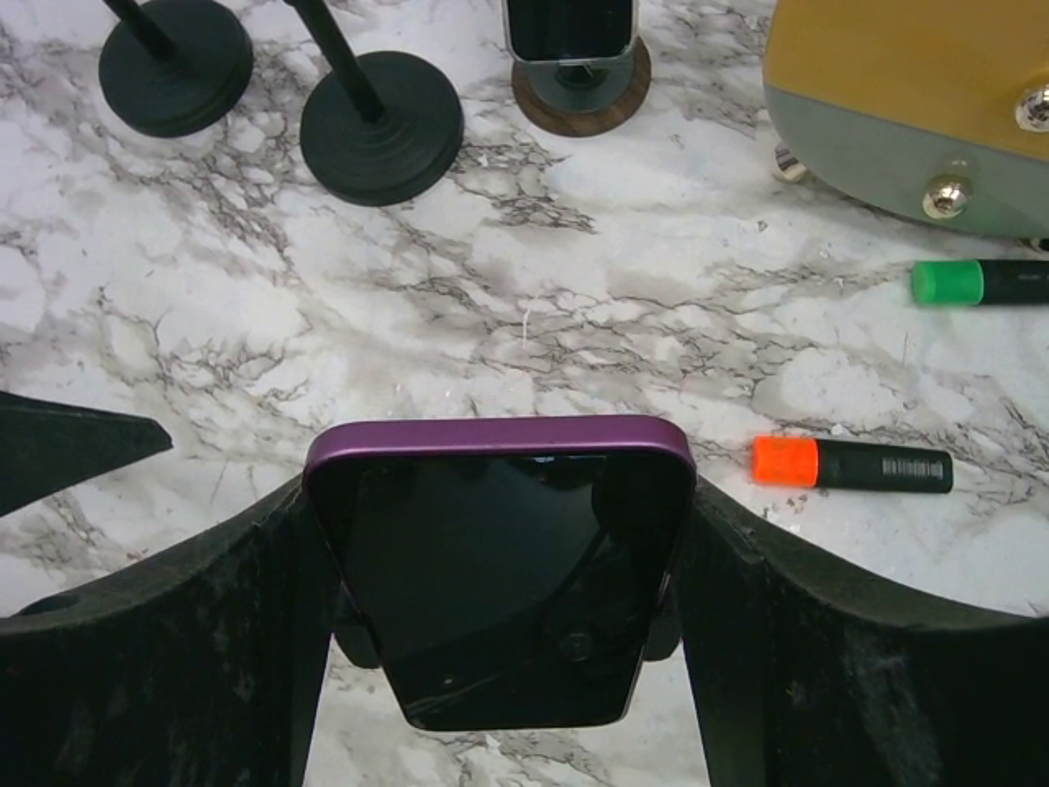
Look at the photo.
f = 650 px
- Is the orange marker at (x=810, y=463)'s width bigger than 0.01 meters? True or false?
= true
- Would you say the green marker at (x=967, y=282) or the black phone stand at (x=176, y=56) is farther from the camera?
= black phone stand
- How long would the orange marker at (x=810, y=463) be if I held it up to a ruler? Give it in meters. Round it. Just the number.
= 0.11
